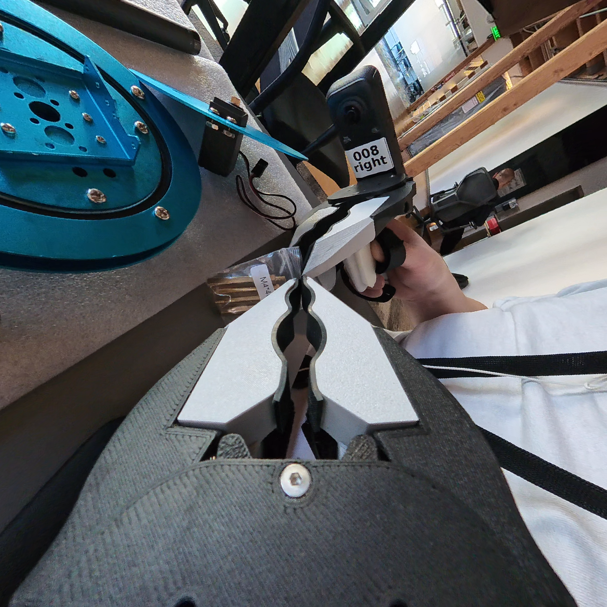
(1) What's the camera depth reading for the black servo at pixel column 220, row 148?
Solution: 164 millimetres
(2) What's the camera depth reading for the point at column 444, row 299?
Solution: 281 millimetres
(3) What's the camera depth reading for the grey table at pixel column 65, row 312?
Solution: 106 millimetres
